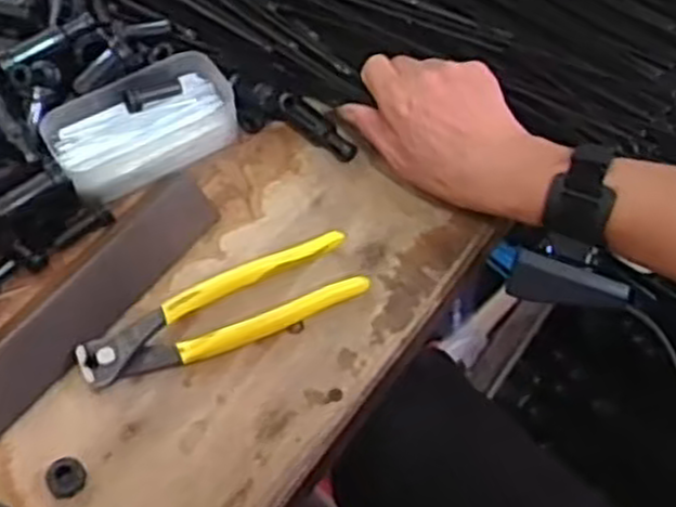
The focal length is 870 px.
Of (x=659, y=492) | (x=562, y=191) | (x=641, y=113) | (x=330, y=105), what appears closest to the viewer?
(x=562, y=191)

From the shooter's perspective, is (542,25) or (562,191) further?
(542,25)

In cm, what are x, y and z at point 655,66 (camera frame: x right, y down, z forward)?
(20.9, -12.3, 55.1)

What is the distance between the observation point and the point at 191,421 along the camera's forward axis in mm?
492

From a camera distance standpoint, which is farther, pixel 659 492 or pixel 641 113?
pixel 659 492

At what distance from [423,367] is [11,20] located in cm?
37.0

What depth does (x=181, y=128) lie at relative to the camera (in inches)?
22.47

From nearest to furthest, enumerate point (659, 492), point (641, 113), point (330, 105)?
point (641, 113), point (330, 105), point (659, 492)

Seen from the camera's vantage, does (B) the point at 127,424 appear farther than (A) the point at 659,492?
No

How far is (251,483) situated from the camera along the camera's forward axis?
0.47 metres

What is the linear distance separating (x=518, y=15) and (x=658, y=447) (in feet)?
2.24

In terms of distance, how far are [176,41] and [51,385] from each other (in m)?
0.25

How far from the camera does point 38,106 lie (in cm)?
57.3

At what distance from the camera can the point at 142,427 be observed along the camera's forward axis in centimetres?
49.0

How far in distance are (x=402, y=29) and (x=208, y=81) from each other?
14.1 centimetres

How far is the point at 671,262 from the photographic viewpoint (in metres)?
0.46

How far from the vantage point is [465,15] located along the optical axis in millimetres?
588

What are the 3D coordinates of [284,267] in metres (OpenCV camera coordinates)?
(-0.033, 0.008, 0.539)

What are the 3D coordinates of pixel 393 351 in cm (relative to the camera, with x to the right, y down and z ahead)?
(3.3, 5.7, 51.1)

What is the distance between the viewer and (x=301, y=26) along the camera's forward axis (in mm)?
609

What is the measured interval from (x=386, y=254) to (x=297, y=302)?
67 millimetres

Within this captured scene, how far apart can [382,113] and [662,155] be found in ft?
0.62

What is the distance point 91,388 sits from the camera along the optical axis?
500 mm
